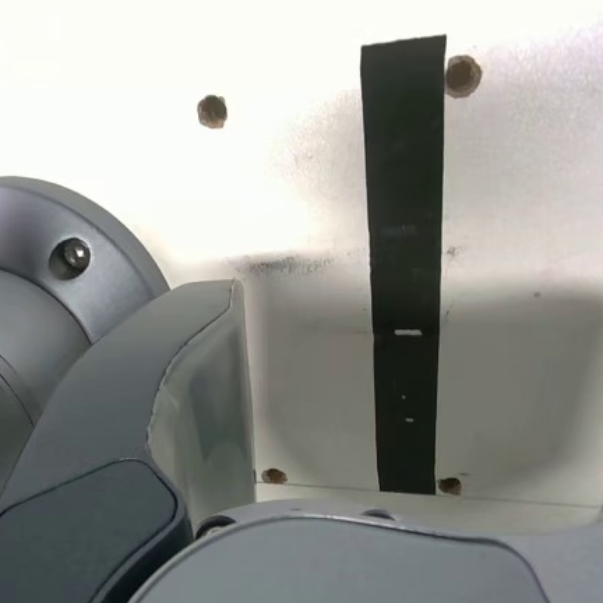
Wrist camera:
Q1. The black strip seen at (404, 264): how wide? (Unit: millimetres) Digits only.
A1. 20

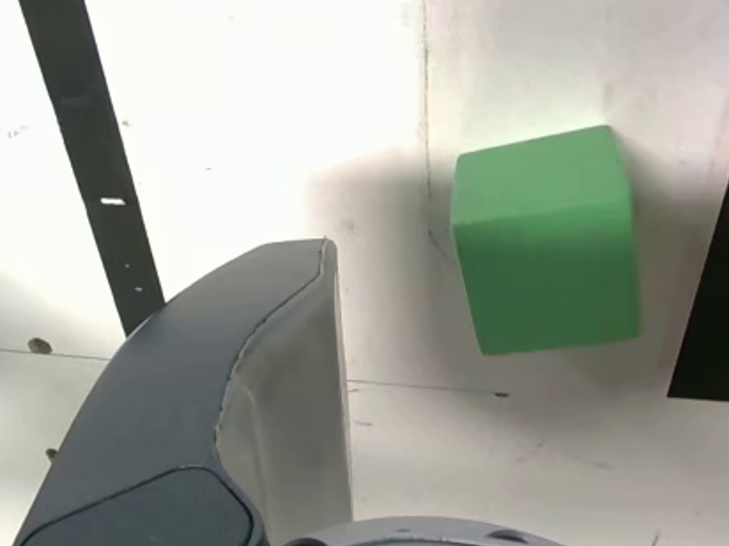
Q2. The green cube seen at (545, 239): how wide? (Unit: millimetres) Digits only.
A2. 39

